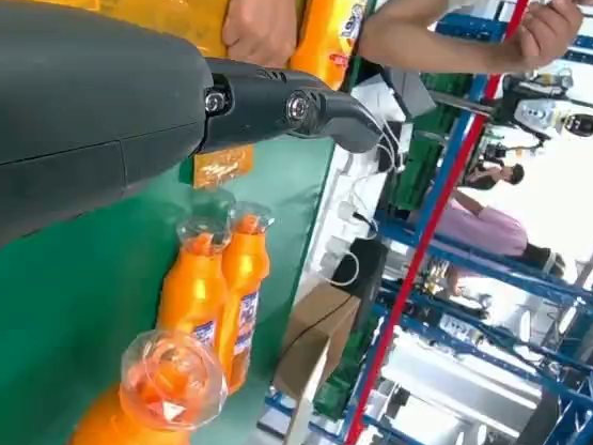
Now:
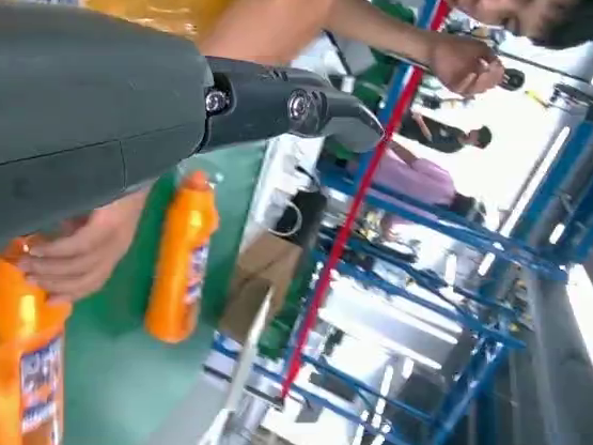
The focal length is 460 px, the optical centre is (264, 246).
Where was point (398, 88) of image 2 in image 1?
[459, 137]
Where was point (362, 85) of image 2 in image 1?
[423, 134]
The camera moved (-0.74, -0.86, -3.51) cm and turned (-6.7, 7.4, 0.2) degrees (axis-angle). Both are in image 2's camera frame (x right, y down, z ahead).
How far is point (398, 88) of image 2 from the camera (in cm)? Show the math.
Match in image 1: (459, 137)
Lens distortion: small
With the camera's turn undone = (459, 137) rotated by (6.7, -7.4, -0.2) degrees = (397, 84)
Disparity in y = 84 - 88 = -4 px, too small to triangulate
Depth by eye ~ 235.9 cm
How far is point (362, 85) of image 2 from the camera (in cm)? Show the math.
Match in image 1: (423, 134)
Lens distortion: small
With the camera's turn undone = (423, 134) rotated by (6.7, -7.4, -0.2) degrees = (363, 80)
Disparity in y = 80 - 85 = -5 px, too small to triangulate
Depth by eye ~ 237.3 cm
